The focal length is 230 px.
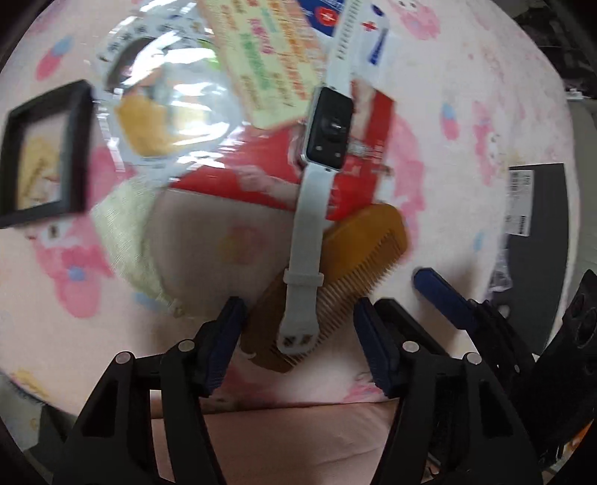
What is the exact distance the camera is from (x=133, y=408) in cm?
4.2

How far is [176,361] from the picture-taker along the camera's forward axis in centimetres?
6.3

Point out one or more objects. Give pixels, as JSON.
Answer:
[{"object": "wooden comb", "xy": [358, 242]}, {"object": "clear sleeve", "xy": [157, 93]}, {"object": "black box", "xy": [537, 208]}, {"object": "smartwatch", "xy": [328, 127]}, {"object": "red packet", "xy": [261, 179]}, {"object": "yellow-green card", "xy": [268, 63]}]

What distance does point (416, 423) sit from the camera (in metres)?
0.038

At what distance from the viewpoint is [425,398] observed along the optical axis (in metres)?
0.046

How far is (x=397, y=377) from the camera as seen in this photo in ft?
0.199

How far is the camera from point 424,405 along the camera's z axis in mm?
44

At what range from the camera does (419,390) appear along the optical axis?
0.163 ft
